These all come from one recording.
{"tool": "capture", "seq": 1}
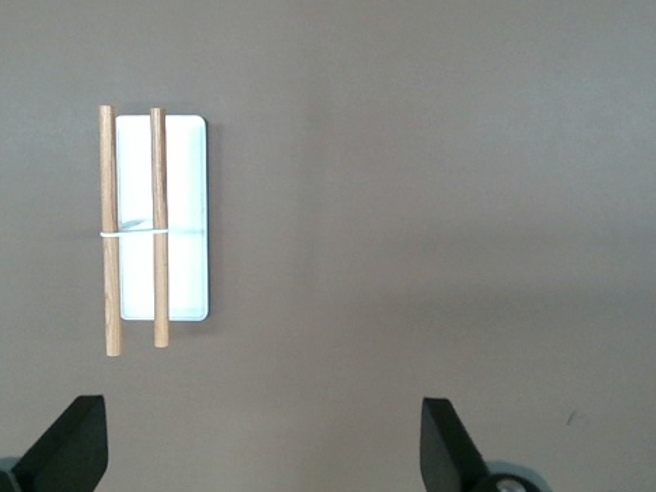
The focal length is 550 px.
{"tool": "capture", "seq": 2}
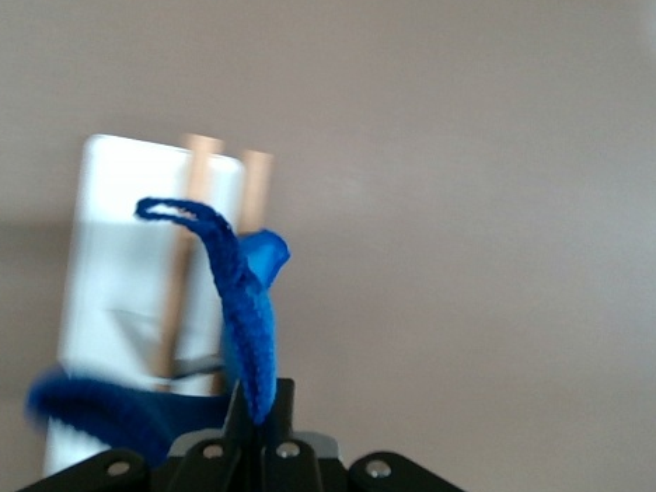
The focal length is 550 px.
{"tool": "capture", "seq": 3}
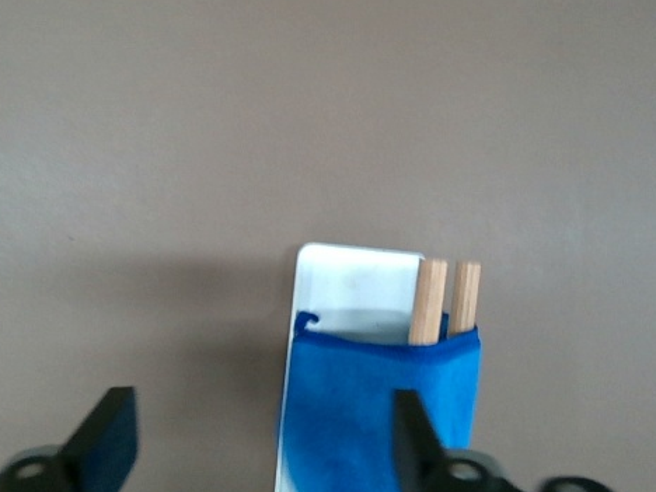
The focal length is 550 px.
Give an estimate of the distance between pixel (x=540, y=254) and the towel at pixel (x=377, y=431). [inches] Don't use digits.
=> Ten inches.
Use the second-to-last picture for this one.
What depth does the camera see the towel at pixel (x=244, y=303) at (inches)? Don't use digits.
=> Five inches.
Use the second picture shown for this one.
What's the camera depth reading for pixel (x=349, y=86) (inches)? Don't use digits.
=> Eighteen inches.
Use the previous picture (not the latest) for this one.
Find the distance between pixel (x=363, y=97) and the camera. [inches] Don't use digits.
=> Eighteen inches.
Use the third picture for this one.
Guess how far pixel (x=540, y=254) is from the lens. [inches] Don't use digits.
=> Nineteen inches.
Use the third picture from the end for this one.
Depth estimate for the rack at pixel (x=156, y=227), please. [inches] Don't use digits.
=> Twenty-one inches.
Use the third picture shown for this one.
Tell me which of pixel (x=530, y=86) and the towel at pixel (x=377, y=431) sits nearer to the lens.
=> The towel at pixel (x=377, y=431).
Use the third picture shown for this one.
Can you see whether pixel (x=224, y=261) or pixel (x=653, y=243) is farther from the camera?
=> Pixel (x=653, y=243).
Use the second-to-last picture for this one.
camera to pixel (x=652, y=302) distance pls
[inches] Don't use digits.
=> Twenty-eight inches.
